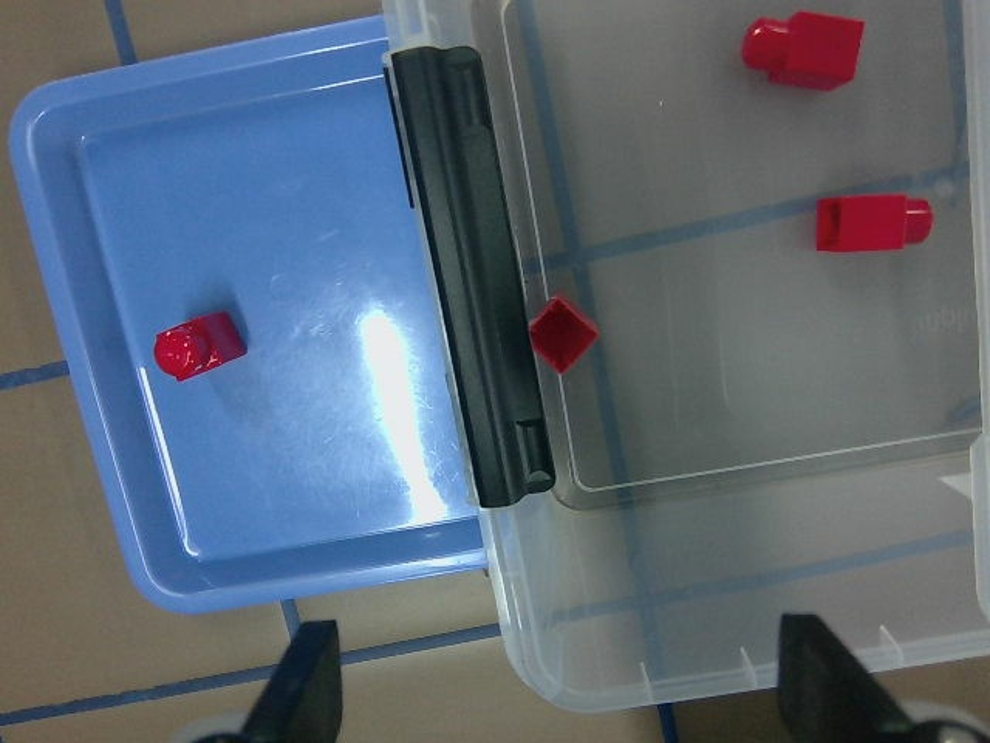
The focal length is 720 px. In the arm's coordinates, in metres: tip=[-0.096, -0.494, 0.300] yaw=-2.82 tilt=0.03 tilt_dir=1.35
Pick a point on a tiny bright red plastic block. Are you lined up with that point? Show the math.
Tiny bright red plastic block: at (562, 332)
Going straight down, the gripper lands at: (538, 471)
Gap right in the picture ≈ 0.016 m
Gap up in the picture ≈ 0.046 m
Picture right, in the arm's axes = (cos(yaw), sin(yaw)) = (cos(-2.82), sin(-2.82)) = (-0.949, -0.316)
Picture up, in the arm's axes = (-sin(yaw), cos(yaw)) = (0.316, -0.949)
Move = gap right · picture right + gap up · picture up = 0.016 · (-0.949, -0.316) + 0.046 · (0.316, -0.949) = (-0.001, -0.049) m
New position = tip + move = (-0.096, -0.494) + (-0.001, -0.049) = (-0.097, -0.543) m
Distance to move = √((-0.001)² + (-0.049)²) = 0.049 m
Lined up (within 0.02 m)? 0.049 ≥ 0.02, so no
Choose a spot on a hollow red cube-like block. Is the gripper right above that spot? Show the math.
Hollow red cube-like block: at (809, 50)
Going straight down, the gripper lands at: (538, 471)
Gap right in the picture ≈ 0.151 m
Gap up in the picture ≈ 0.195 m
Picture right, in the arm's axes = (cos(yaw), sin(yaw)) = (cos(-2.82), sin(-2.82)) = (-0.949, -0.316)
Picture up, in the arm's axes = (-sin(yaw), cos(yaw)) = (0.316, -0.949)
Move = gap right · picture right + gap up · picture up = 0.151 · (-0.949, -0.316) + 0.195 · (0.316, -0.949) = (-0.082, -0.233) m
New position = tip + move = (-0.096, -0.494) + (-0.082, -0.233) = (-0.178, -0.727) m
Distance to move = √((-0.082)² + (-0.233)²) = 0.247 m
Lined up (within 0.02 m)? 0.247 ≥ 0.02, so no
